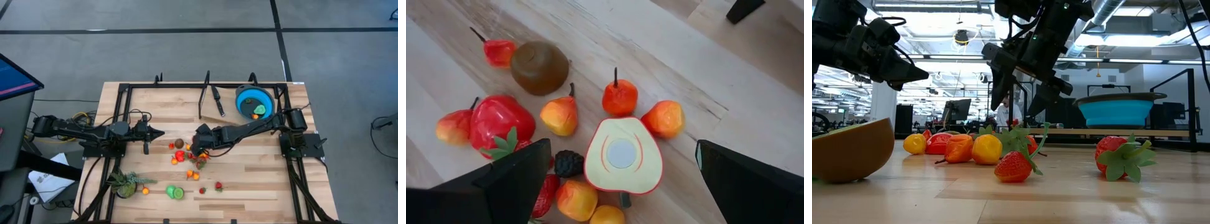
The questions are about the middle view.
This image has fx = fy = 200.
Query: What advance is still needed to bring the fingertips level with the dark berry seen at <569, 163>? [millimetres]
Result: roughly 40 millimetres
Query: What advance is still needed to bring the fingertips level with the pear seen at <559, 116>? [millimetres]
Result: roughly 53 millimetres
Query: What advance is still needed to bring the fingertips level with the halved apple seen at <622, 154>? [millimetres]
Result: roughly 30 millimetres
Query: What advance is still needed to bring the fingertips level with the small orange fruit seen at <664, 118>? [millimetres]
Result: roughly 39 millimetres
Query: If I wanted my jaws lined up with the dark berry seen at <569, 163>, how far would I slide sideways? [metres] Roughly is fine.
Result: 0.04 metres to the left
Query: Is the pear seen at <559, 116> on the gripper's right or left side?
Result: left
